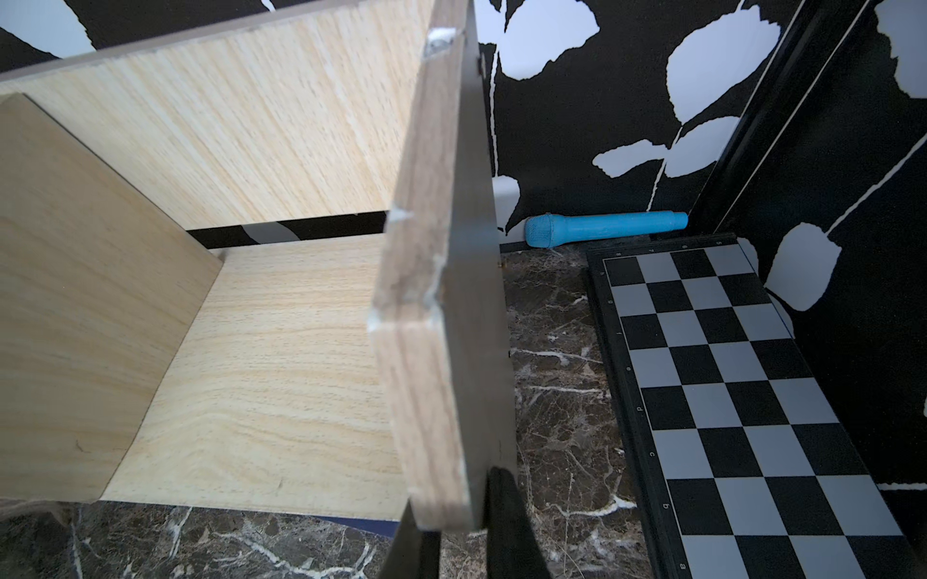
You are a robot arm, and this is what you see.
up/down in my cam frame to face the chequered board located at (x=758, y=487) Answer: Down
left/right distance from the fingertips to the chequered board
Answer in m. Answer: 0.259 m right
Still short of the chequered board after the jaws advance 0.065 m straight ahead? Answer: Yes
